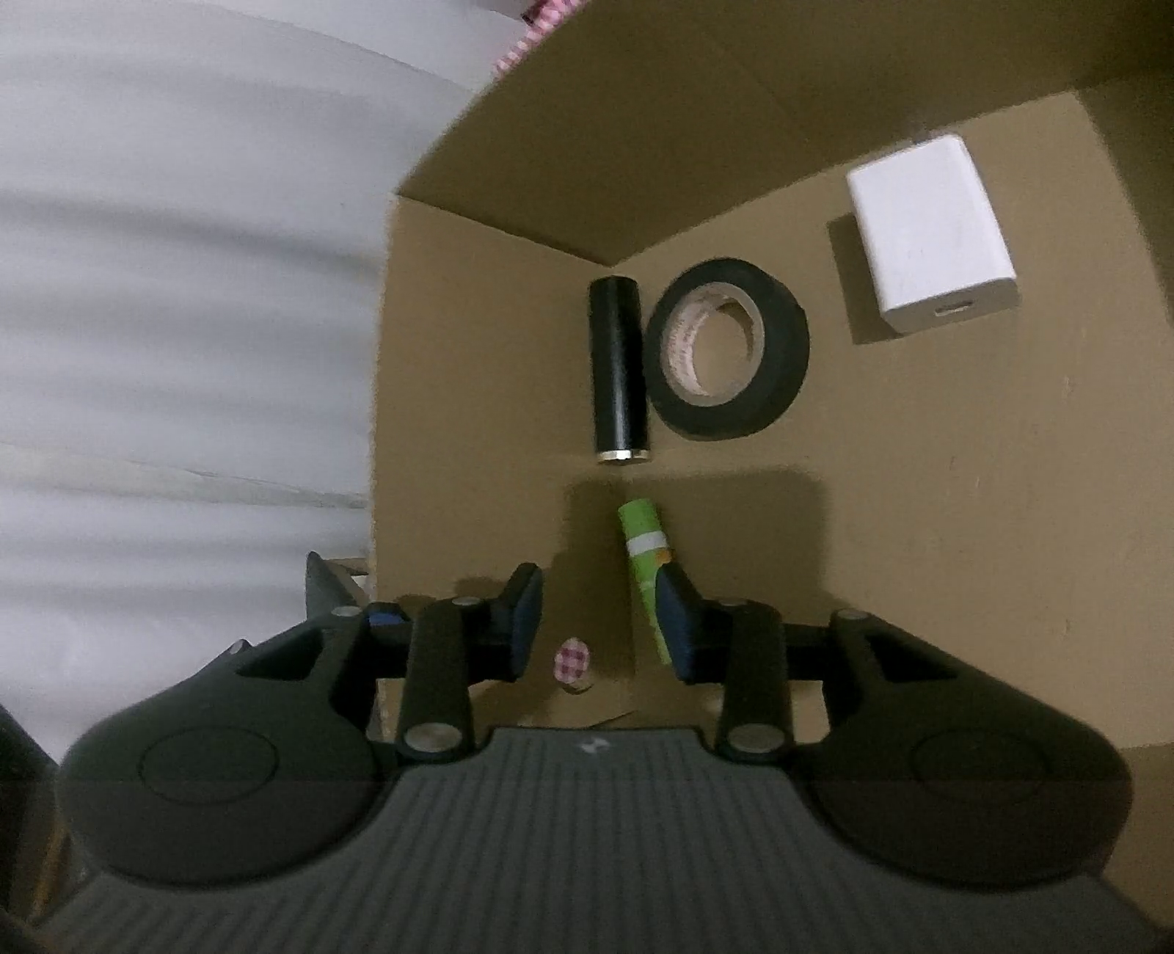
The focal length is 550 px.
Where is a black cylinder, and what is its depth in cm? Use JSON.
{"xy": [618, 379], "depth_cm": 23.0}
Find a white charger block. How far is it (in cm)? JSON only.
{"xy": [930, 235], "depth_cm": 13.3}
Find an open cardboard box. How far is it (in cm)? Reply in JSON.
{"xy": [954, 514], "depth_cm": 14.9}
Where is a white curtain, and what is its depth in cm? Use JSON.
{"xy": [184, 294], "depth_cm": 79.6}
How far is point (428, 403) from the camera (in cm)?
18.7
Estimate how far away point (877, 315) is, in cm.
17.1
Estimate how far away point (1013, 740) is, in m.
0.045
